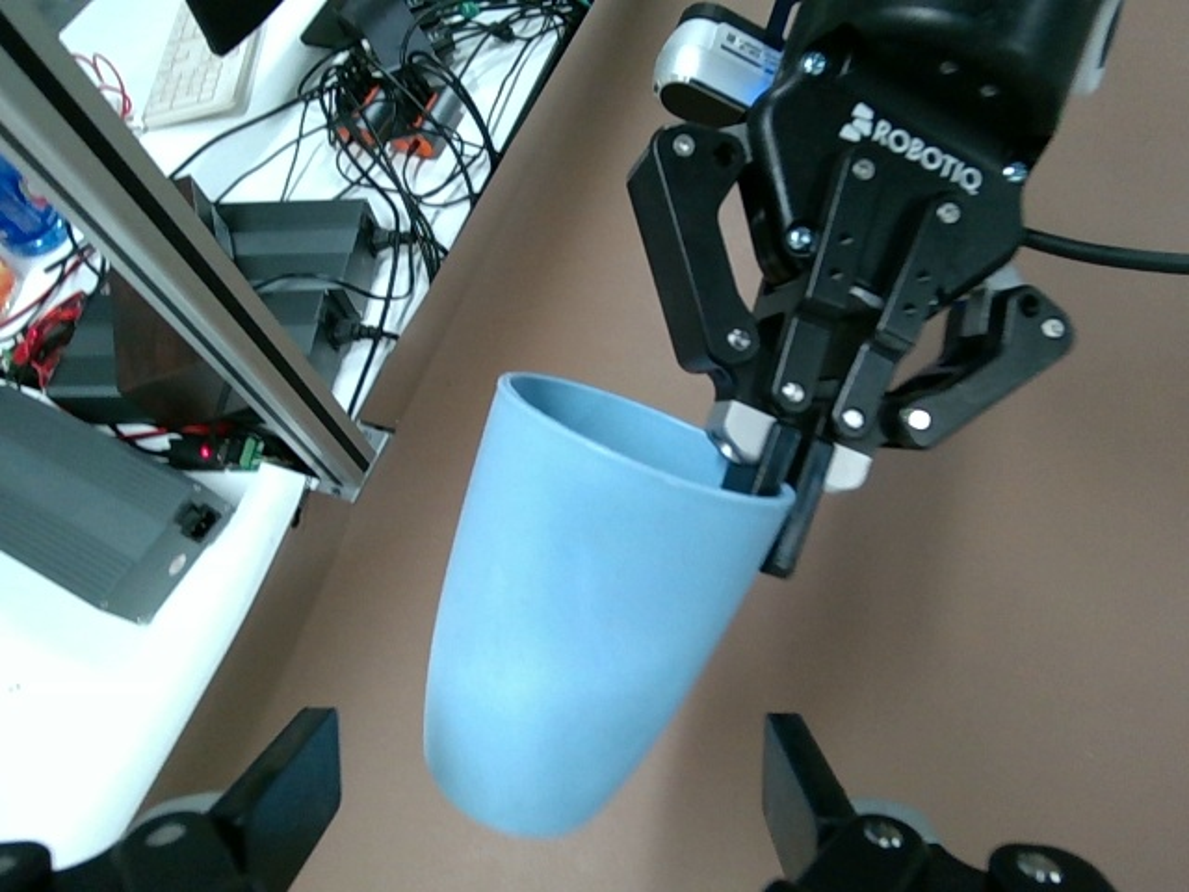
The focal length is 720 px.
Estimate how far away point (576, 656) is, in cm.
18.9
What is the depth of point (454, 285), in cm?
70.5
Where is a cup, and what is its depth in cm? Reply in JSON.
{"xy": [567, 634], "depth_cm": 18.8}
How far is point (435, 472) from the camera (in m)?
0.625
